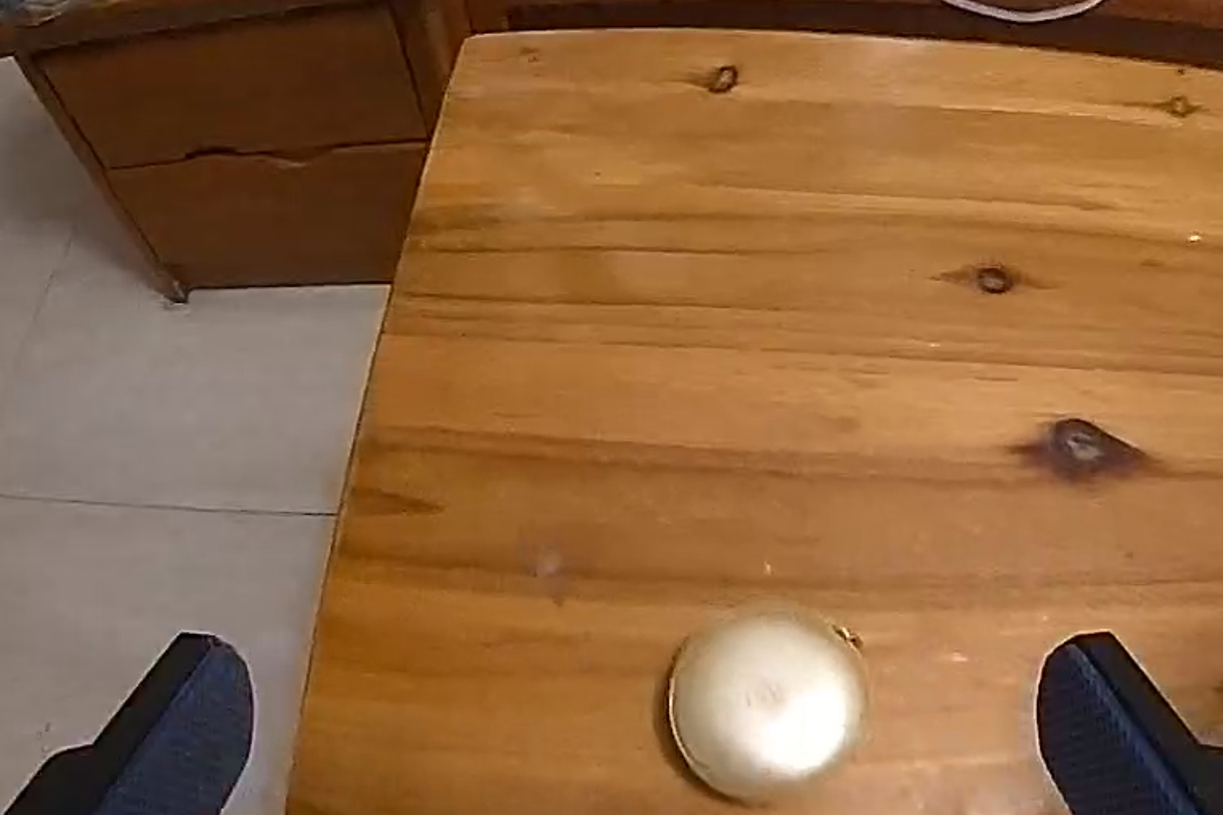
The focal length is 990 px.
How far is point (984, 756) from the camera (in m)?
0.25
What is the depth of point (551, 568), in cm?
28.6
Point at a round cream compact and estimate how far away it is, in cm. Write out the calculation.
Position in the image: (767, 706)
Edge pixels: (670, 731), (862, 679)
Span in the image = √((862 − 670)² + (731 − 679)²) = 199 px
Actual span ≈ 5.2 cm
Depth = focal length × actual span ÷ span in the image = 990 × 5.2 ÷ 199 = 25.9 cm
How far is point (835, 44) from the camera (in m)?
0.40
